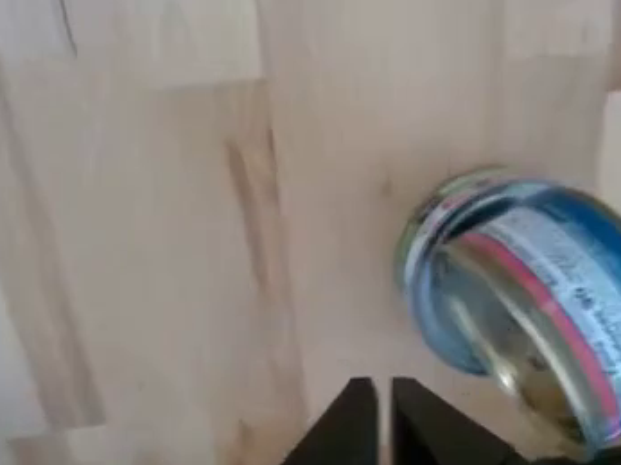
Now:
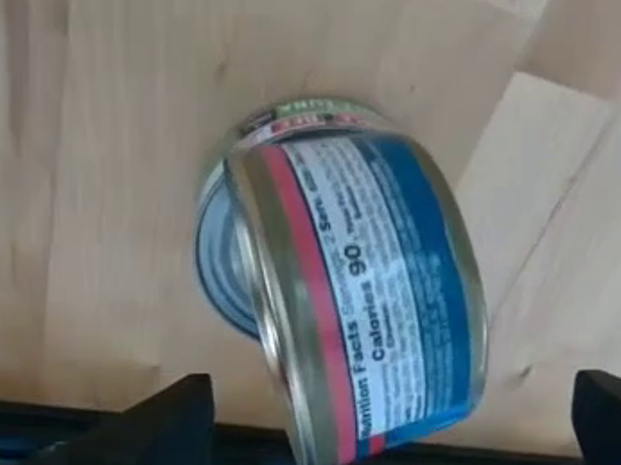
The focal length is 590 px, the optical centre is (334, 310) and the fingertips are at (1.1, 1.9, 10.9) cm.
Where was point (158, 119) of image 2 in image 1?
[354, 236]
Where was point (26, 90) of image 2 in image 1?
[260, 250]
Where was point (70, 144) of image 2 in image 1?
[297, 276]
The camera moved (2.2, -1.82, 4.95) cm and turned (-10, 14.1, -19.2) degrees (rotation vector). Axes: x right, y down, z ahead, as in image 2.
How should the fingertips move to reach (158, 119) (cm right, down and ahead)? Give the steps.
Same point in image 1: (354, 236)
Lens distortion: small
Corrected for the turn = (354, 236) rotated by (10, -14.1, 19.2) degrees = (250, 114)
Parallax in x = 250 - 158 = 92 px
Pixels from centre = 250 - 334 = -84 px
Depth = (focal length * move right - pixels from centre * move ahead) / parallax = (590 * 2.2 - (-84) * 4.95) / 92 = (1298 - (-415.8)) / 92 = 1713.8 / 92 = 18.6 cm
Right of the camera = (x - centre x) * depth / focal length = (158 - 334) * 18.6 / 590 = -5.5 cm
Down from the camera = (y - centre y) * depth / focal length = (119 - 310) * 18.6 / 590 = -6.0 cm
From the fingertips = (right, down, depth) - fingertips = (-5.5, -6.0, 18.6) - (1.1, 1.9, 10.9) = (-6.6, -7.9, 7.7) cm
Between the fingers? no
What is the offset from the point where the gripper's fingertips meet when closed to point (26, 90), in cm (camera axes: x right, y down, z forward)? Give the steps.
Same point in image 1: (260, 250)
Lens distortion: small
Corrected for the turn = (260, 250) rotated by (10, -14.1, 19.2) degrees = (147, 88)
Parallax in x = 147 - 26 = 121 px
Pixels from centre = 147 - 334 = -187 px
Depth = (focal length * move right - pixels from centre * move ahead) / parallax = (590 * 2.2 - (-187) * 4.95) / 121 = (1298 - (-925.65)) / 121 = 2223.65 / 121 = 18.4 cm
Right of the camera = (x - centre x) * depth / focal length = (26 - 334) * 18.4 / 590 = -9.6 cm
Down from the camera = (y - centre y) * depth / focal length = (90 - 310) * 18.4 / 590 = -6.9 cm
From the fingertips = (right, down, depth) - fingertips = (-9.6, -6.9, 18.4) - (1.1, 1.9, 10.9) = (-10.7, -8.8, 7.5) cm
Between the fingers? no
